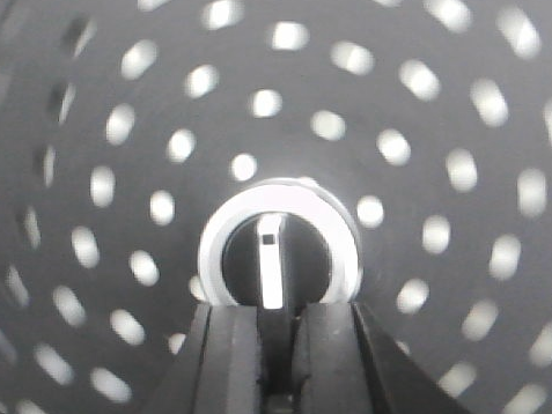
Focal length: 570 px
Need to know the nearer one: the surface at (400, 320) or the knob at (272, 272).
Of the surface at (400, 320) and the knob at (272, 272), the shallower in depth is the knob at (272, 272).
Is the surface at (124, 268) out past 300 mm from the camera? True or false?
false
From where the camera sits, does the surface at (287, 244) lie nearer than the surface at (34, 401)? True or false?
true
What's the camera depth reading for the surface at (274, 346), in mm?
The distance between the lens and the surface at (274, 346) is 115 mm.
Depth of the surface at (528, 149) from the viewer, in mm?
The z-distance from the camera to the surface at (528, 149) is 129 mm.
